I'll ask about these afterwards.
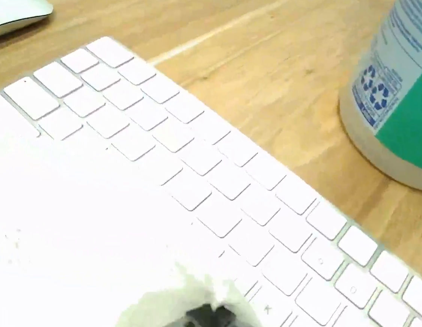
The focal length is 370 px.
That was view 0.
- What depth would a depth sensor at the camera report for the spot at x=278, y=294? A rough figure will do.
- The depth is 15 cm.
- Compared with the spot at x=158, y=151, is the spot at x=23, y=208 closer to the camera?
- Yes.
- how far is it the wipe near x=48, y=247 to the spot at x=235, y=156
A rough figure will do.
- Somewhere around 10 cm.
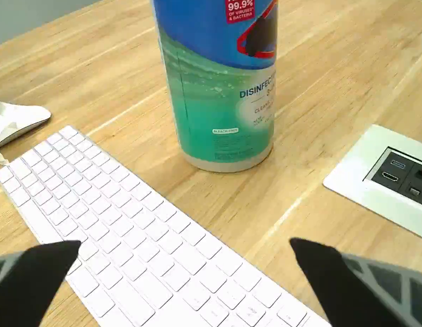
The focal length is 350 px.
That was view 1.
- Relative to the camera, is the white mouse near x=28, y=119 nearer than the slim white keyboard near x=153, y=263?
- No.
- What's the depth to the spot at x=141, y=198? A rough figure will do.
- 33 cm, roughly.
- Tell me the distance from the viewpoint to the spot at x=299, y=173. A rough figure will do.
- About 35 cm.
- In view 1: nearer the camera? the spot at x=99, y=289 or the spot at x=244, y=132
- The spot at x=99, y=289 is closer.
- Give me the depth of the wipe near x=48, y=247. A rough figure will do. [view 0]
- The depth is 13 cm.
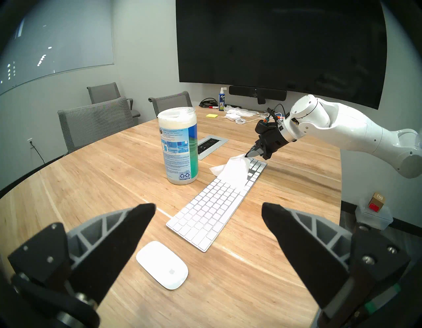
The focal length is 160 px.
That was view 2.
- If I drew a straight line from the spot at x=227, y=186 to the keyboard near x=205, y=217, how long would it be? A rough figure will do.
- ~13 cm
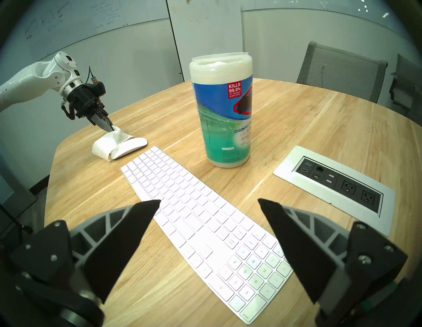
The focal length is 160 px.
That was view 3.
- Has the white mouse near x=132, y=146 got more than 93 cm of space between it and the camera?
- No.
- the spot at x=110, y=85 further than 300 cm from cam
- No.
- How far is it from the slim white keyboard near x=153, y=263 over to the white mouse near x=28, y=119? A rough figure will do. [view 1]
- Around 30 cm, point to point.
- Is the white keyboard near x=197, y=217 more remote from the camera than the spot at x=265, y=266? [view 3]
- Yes.
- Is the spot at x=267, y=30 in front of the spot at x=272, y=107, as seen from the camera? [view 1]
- Yes.
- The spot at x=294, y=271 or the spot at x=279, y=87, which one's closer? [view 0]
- Going with the spot at x=294, y=271.
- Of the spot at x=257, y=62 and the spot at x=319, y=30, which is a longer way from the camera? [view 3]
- The spot at x=257, y=62 sits farther back.
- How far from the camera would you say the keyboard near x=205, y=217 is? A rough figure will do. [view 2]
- Estimated at 39 cm.
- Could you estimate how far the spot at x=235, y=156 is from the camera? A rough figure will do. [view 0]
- About 19 cm from the camera.
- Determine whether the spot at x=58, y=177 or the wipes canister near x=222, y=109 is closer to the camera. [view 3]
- That's the wipes canister near x=222, y=109.
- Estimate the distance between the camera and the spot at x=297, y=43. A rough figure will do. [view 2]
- 93 cm.
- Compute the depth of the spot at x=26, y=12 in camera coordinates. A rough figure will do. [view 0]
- Approximately 23 cm.
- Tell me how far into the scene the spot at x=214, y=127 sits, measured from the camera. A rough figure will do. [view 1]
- About 32 cm.
